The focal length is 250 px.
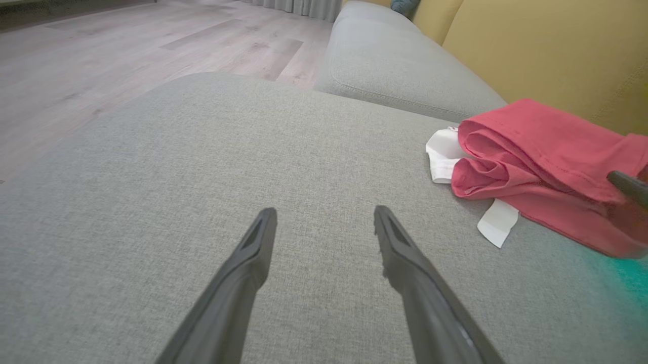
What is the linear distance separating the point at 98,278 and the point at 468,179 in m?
0.299

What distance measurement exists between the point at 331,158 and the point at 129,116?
0.234 m

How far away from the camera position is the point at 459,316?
0.197 feet

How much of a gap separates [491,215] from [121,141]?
0.364 metres

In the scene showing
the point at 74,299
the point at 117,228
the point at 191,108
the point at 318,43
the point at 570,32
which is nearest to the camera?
the point at 74,299

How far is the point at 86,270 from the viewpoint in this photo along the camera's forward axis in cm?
14.6

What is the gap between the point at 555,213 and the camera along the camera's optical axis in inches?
9.06

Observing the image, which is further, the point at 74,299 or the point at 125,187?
the point at 125,187

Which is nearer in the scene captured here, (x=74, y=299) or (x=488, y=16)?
(x=74, y=299)

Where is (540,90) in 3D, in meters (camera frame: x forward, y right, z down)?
(0.653, 0.594, -0.281)

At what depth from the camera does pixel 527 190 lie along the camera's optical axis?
0.229 metres

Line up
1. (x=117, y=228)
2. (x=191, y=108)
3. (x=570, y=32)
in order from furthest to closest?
(x=570, y=32) > (x=191, y=108) > (x=117, y=228)

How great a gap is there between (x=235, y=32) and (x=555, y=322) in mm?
2407

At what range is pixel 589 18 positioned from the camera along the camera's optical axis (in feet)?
1.796

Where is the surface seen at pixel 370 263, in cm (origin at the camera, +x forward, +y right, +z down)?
(17.9, 3.4, 5.1)

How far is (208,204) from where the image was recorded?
0.191 m

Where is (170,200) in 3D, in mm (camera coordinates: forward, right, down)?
(189, -118, 6)

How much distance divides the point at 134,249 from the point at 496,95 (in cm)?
89.2

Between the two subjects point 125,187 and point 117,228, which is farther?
point 125,187

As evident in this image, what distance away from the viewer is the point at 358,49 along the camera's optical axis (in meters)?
0.736

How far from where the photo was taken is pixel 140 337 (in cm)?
12.9

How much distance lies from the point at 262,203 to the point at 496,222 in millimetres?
212

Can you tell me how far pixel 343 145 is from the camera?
0.278m
